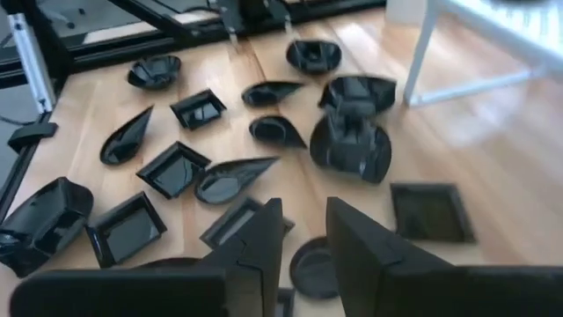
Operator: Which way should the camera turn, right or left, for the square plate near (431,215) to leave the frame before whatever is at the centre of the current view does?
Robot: left
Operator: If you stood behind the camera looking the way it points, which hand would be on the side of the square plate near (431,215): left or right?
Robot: right
